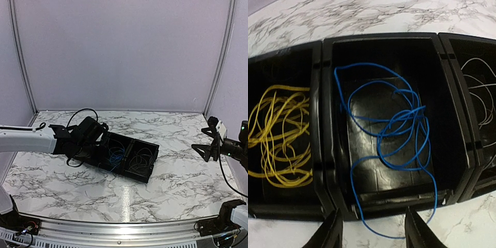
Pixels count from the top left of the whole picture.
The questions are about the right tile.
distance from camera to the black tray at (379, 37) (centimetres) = 15.8
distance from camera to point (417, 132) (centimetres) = 20.8
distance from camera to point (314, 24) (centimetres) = 26.6
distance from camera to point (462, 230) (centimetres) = 17.5
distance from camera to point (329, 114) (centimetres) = 13.4
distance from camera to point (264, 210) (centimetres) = 14.5
